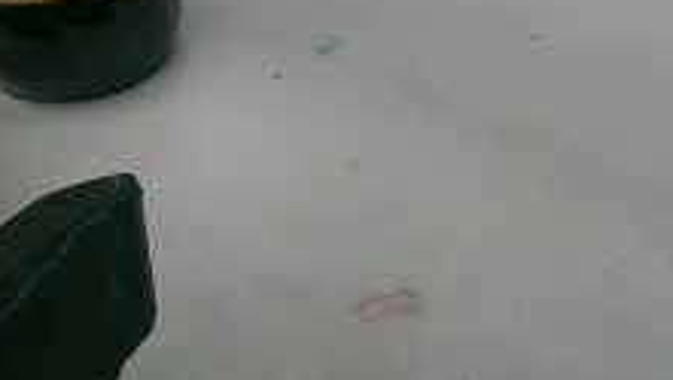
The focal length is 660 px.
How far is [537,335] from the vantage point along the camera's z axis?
0.14 metres

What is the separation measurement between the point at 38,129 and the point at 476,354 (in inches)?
5.45

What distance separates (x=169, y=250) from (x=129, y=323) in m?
0.08

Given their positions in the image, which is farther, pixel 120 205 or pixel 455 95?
pixel 455 95

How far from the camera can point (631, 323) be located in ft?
0.47

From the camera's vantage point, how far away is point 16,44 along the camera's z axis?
18.7cm

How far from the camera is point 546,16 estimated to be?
0.23 meters

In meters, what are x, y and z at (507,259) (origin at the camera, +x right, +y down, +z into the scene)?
(0.041, 0.017, 0.157)

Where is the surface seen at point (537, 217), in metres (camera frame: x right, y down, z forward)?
(0.052, 0.007, 0.165)

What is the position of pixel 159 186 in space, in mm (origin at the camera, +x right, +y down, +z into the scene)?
(-45, -1, 180)

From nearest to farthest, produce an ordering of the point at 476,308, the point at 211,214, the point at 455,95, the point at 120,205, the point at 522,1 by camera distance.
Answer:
the point at 120,205
the point at 476,308
the point at 211,214
the point at 455,95
the point at 522,1

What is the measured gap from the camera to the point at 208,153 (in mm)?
188

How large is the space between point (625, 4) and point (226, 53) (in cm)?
14.8

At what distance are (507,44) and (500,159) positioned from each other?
5.9 centimetres

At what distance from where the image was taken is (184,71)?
21.5cm

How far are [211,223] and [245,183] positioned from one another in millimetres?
15

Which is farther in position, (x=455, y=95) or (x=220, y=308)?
(x=455, y=95)

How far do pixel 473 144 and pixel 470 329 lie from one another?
0.202ft

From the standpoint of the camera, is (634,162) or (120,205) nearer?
(120,205)

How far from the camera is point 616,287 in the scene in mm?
149

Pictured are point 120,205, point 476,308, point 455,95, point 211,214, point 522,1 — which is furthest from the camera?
point 522,1

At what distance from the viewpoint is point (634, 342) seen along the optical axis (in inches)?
5.48

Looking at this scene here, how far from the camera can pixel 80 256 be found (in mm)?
76
